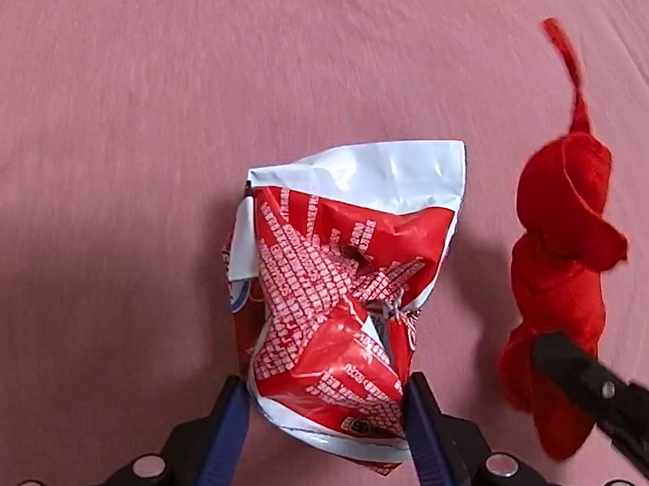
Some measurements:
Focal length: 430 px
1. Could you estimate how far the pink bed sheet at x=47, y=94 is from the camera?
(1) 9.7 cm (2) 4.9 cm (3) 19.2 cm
1
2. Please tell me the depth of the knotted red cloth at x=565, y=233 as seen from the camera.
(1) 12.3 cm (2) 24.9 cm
1
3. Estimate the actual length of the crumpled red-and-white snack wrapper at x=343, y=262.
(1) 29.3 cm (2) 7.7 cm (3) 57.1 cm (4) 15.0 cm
2
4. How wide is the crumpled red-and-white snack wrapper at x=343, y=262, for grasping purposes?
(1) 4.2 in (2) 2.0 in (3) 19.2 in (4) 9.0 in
2
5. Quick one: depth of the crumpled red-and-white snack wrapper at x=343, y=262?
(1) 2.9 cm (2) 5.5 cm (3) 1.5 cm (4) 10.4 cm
4
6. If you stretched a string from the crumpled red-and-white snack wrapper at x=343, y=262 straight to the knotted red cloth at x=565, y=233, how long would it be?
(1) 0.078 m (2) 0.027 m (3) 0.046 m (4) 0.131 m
1
